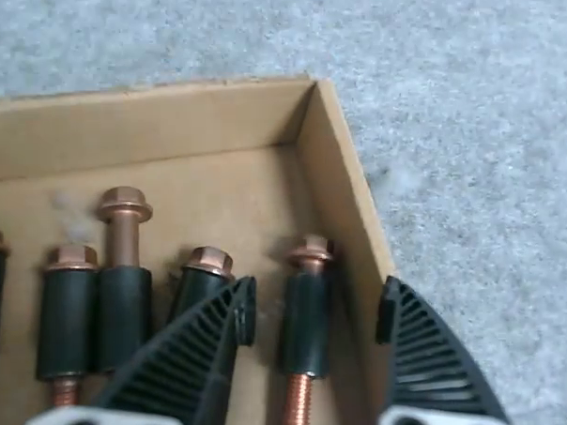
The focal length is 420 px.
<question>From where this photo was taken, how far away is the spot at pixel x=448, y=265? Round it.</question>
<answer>Roughly 7 inches.</answer>
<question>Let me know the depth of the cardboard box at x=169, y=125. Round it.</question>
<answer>Roughly 7 inches.</answer>
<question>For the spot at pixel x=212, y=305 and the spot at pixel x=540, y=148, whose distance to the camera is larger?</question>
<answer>The spot at pixel x=540, y=148.</answer>
